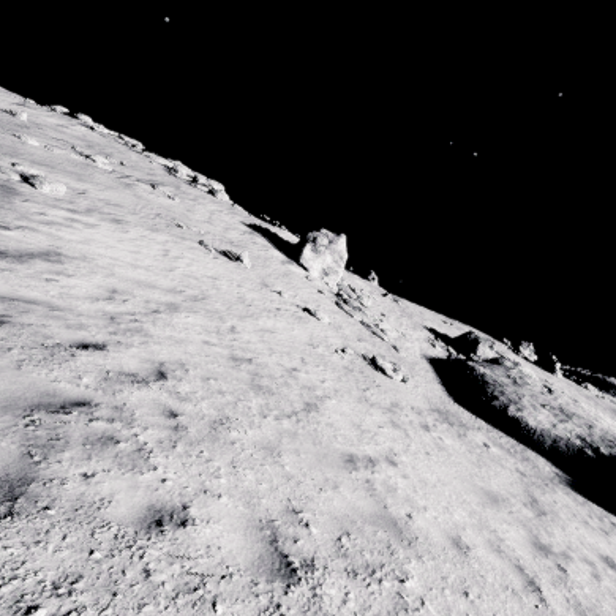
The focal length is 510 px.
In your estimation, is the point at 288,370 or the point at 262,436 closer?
the point at 262,436

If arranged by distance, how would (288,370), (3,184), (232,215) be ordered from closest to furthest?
(288,370) < (3,184) < (232,215)

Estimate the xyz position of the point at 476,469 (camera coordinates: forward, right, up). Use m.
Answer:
(11.89, 4.07, -3.86)

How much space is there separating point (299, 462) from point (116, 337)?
3957 millimetres

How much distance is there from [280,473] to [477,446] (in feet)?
35.4

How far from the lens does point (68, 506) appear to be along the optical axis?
4.19 meters

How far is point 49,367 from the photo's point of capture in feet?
21.5

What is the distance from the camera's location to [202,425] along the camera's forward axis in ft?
22.3

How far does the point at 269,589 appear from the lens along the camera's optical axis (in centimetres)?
415

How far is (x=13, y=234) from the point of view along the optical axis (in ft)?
41.9

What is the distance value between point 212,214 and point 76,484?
2761cm

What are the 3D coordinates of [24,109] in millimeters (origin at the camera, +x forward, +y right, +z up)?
(34967, -17886, 12884)

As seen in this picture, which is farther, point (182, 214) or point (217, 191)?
point (217, 191)

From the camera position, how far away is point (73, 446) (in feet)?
16.5

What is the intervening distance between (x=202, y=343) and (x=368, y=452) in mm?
4311

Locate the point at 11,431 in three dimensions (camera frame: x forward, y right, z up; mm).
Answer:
(4856, -2469, -1037)

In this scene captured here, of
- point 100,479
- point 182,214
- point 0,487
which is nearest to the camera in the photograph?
point 0,487

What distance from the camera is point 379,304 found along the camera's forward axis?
35.2m

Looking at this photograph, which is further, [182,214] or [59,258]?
[182,214]

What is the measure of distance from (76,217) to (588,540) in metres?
16.6

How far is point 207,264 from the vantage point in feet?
65.0

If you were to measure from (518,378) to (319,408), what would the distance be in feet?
68.8

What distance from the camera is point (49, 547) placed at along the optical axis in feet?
12.1
